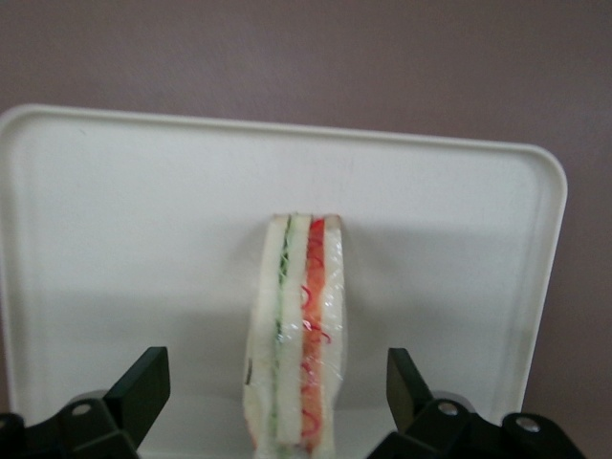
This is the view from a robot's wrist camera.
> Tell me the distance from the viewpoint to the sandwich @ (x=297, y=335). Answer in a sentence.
In this image, the depth of the sandwich @ (x=297, y=335) is roughly 189 millimeters.
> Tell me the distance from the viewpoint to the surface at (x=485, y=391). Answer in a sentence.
In this image, the depth of the surface at (x=485, y=391) is roughly 283 millimeters.
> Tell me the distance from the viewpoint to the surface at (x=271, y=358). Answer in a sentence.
In this image, the depth of the surface at (x=271, y=358) is roughly 189 millimeters.
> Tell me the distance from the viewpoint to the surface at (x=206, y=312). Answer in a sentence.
In this image, the depth of the surface at (x=206, y=312) is roughly 267 millimeters.
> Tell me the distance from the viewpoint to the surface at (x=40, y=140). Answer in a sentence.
In this image, the depth of the surface at (x=40, y=140) is roughly 241 millimeters.
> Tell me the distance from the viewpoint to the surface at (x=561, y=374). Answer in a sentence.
In this image, the depth of the surface at (x=561, y=374) is roughly 285 millimeters.
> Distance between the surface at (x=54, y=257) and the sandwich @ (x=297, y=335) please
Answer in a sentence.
The segment joining the surface at (x=54, y=257) and the sandwich @ (x=297, y=335) has a length of 188 millimeters.
